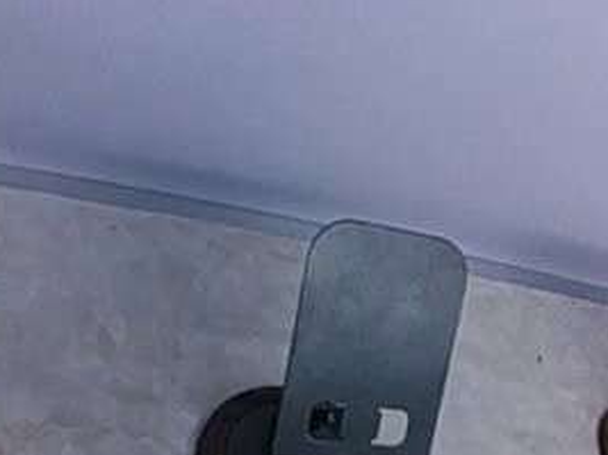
Of the point at (584,96) and the point at (495,242), the camera is farther from the point at (495,242).
The z-distance from the camera to the point at (26,187) is 429 millimeters.
The camera sees the point at (33,358) at a depth of 350 millimeters.
The distance of the point at (17,23) from the point at (495,242) is about 340 millimeters.
In camera coordinates, the point at (37,296) has a depth of 374 millimeters.
Along the camera's viewing axis, the point at (87,401) is 346 millimeters out.
Along the camera's viewing axis, the point at (17,23) is 380 millimeters out.
